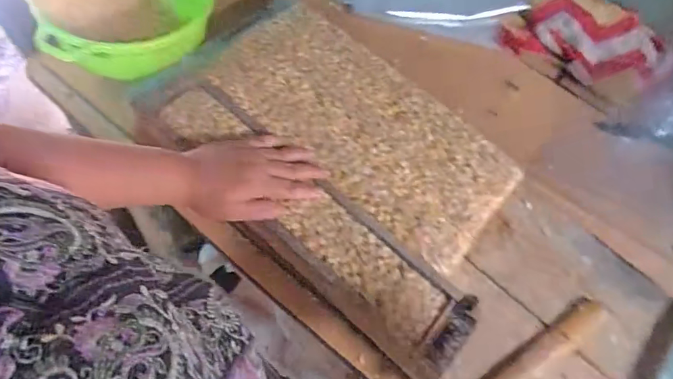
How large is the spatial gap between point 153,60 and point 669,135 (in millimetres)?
728

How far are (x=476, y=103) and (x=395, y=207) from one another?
0.994 ft

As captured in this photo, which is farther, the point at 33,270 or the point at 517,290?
the point at 517,290

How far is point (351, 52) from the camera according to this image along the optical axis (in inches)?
23.98

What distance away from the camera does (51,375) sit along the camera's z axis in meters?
0.18

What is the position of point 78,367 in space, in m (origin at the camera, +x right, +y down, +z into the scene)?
(-0.105, 0.072, 0.186)

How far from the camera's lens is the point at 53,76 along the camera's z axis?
23.00 inches

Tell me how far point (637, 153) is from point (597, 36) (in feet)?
0.68

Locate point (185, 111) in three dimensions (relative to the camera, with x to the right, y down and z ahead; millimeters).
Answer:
(-169, -87, 516)

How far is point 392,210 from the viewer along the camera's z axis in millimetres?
510

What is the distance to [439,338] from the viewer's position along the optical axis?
17.80 inches

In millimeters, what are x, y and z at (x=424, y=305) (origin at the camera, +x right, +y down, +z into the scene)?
(88, 116, 465)

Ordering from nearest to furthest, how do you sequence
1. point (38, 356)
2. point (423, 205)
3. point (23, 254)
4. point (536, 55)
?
point (38, 356) < point (23, 254) < point (423, 205) < point (536, 55)

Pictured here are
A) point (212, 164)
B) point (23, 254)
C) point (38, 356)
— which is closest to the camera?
point (38, 356)

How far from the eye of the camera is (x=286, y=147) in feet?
1.69

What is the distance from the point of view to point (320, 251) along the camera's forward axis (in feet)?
1.54

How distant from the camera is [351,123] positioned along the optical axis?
55.2cm

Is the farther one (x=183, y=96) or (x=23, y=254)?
(x=183, y=96)

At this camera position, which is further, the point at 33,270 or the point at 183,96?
the point at 183,96

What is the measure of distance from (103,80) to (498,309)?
1.780 feet

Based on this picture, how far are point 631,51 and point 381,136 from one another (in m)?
0.49

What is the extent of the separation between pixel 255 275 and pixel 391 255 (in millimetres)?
161

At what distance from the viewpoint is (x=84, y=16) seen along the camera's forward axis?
0.61 m
